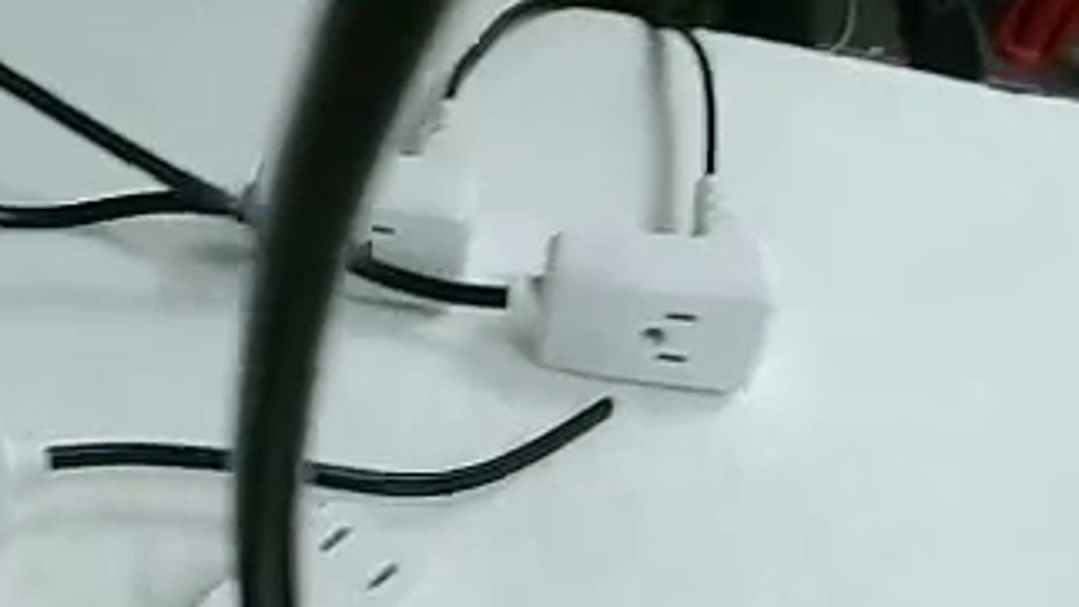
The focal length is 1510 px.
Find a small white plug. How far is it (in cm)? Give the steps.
Position in the image: (638, 306)
Opposite edges: (537, 290), (768, 305)
Size in the image = sqrt((768 - 537)^2 + (305 - 290)^2) = 231 px
Real size: about 4.9 cm
Distance from the camera = focal length * real size / size in the image = 1510 * 4.9 / 231 = 32.0 cm
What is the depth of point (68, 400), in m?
0.326
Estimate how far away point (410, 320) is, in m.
0.353
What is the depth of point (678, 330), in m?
0.330
